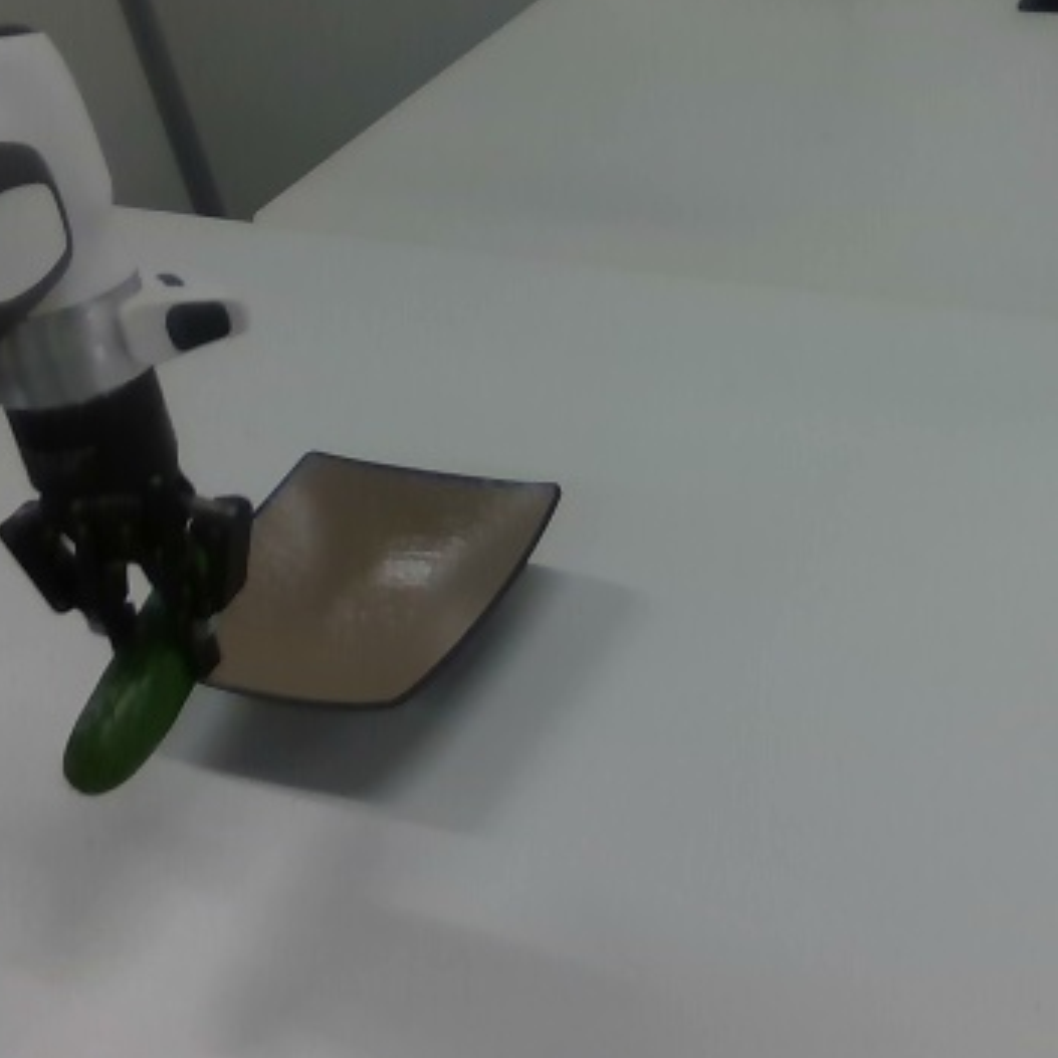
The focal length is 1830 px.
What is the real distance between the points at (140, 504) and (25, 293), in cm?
16.9
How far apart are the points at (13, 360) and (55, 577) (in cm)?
15.2
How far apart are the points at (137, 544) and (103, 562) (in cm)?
3.4
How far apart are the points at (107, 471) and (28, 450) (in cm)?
4.1
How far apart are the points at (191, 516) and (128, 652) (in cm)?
10.4
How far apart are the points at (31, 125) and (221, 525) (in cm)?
22.3
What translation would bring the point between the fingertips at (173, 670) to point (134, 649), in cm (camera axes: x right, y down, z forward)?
-2.1, -1.2, -0.1
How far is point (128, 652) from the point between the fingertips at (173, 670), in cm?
2.6
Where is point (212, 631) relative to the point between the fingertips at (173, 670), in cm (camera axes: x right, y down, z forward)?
2.6, -2.4, -1.9
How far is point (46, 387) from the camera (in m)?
0.882
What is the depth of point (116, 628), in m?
0.984
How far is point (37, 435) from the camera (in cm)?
90.3
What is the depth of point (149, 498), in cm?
93.7
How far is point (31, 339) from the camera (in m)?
0.871
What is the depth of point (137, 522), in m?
0.940
